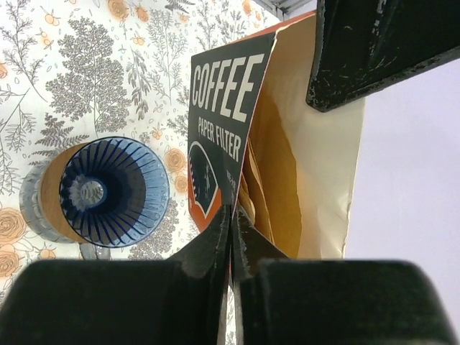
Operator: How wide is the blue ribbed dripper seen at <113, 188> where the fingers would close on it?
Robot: 9.1 cm.
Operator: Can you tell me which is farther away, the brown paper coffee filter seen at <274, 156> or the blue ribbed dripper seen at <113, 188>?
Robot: The blue ribbed dripper.
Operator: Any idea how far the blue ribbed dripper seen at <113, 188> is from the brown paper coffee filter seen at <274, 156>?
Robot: 21.1 cm.
